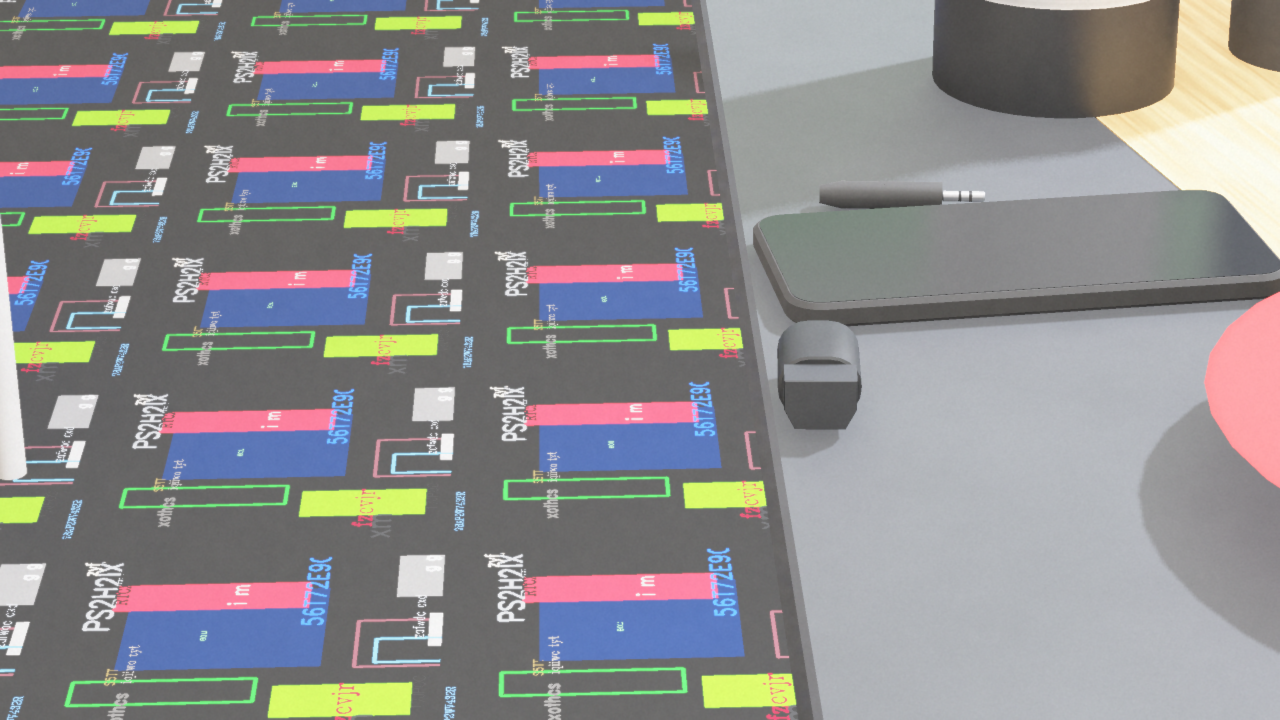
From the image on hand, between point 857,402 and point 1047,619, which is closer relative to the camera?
point 1047,619

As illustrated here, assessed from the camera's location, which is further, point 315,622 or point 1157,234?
point 315,622

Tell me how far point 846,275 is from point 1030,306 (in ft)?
0.185

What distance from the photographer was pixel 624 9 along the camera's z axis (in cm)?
404.9

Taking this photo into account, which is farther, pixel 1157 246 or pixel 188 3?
pixel 188 3

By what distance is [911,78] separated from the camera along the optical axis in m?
1.116

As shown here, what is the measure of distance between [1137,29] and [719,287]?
212.3cm

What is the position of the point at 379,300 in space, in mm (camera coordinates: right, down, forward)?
(-271, -62, 3165)

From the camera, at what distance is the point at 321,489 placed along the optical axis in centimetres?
277.0

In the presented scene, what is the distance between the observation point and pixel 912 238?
3.123 ft

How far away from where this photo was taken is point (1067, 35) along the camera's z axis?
1.062 meters

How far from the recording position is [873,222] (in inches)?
37.97

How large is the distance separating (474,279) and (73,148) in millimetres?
638

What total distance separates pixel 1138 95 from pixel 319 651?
60.06 inches

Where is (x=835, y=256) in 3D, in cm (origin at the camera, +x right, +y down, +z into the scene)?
(6.0, -3.2, 93.9)

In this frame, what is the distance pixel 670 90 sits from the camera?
3.753 metres

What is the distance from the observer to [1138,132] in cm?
106.1

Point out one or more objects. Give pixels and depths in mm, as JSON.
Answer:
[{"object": "phone", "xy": [1014, 257], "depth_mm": 937}]
